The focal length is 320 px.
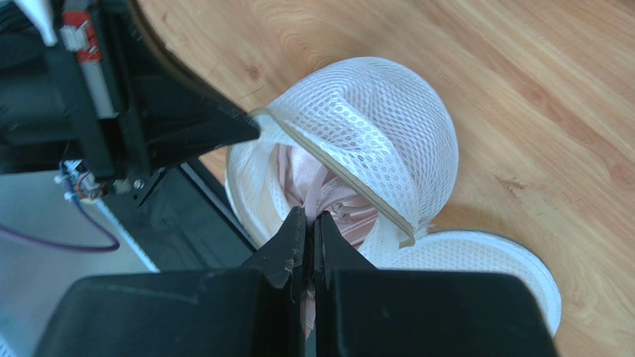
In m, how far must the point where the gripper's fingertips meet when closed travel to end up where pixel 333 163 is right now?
0.03

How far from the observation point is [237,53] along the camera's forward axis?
332mm

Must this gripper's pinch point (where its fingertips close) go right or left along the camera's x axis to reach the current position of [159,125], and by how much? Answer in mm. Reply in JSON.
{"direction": "left", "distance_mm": 89}

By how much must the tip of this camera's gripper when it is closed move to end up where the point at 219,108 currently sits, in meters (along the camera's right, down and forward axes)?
(-0.059, -0.060, 0.051)

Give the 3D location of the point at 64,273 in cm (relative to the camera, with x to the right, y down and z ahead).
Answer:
(-36.0, 13.9, 45.7)

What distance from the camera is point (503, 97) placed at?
0.26 metres

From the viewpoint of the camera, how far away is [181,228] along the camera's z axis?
14.93 inches

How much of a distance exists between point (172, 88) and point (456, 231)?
9.63 inches

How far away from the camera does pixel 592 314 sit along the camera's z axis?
257 mm

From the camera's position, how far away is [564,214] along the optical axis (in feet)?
0.84

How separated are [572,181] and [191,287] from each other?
12.15 inches

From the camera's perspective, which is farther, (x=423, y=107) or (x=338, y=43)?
(x=338, y=43)

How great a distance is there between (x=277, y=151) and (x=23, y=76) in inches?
5.43

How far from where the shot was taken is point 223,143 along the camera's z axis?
8.74 inches

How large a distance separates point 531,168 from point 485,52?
10.2 centimetres

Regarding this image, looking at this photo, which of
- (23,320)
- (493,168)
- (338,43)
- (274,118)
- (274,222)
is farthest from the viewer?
(23,320)

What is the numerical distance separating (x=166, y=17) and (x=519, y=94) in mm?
363

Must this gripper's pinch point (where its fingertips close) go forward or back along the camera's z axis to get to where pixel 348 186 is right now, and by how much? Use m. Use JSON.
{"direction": "forward", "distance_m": 0.028}

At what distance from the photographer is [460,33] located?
0.27 metres

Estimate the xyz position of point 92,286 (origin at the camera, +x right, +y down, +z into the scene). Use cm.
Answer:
(-2.3, 1.2, 3.3)

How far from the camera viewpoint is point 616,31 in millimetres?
232

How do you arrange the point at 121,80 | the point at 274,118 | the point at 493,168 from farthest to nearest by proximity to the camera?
1. the point at 493,168
2. the point at 274,118
3. the point at 121,80

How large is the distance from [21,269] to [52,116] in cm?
50.8

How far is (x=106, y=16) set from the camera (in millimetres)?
131

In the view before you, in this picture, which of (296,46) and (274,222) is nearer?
(274,222)

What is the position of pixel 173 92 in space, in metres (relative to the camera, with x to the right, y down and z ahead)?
(-0.077, -0.047, 0.177)

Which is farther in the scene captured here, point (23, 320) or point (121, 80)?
point (23, 320)
